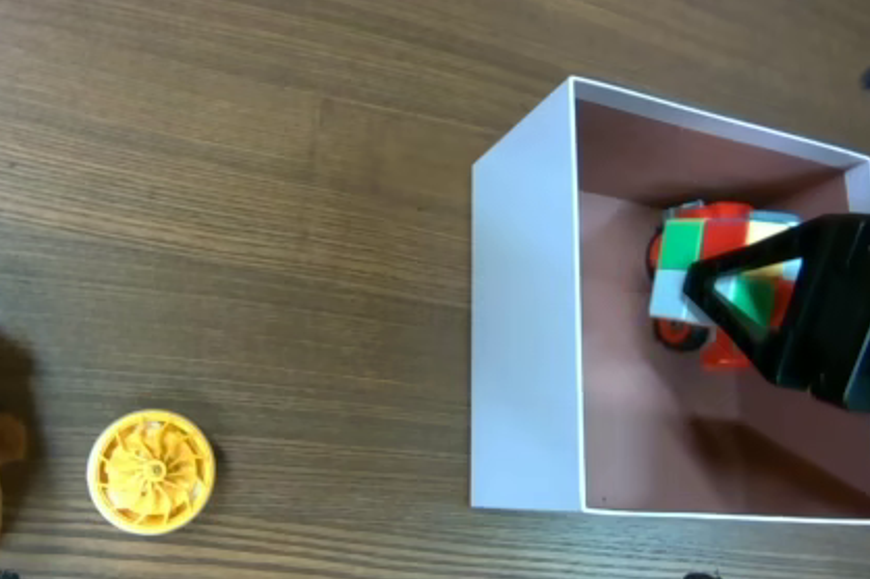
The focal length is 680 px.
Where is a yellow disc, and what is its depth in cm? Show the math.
Pixel: (150, 459)
Edges: (105, 516), (193, 428)
Size in the image = √((193 - 105)² + (516 - 428)²) = 124 px
True size ≈ 4.9 cm
Depth = focal length · true size / size in the image = 680 · 4.9 / 124 = 26.9 cm
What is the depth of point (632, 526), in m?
0.376
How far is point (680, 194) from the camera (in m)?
0.396
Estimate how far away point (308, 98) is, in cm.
35.6
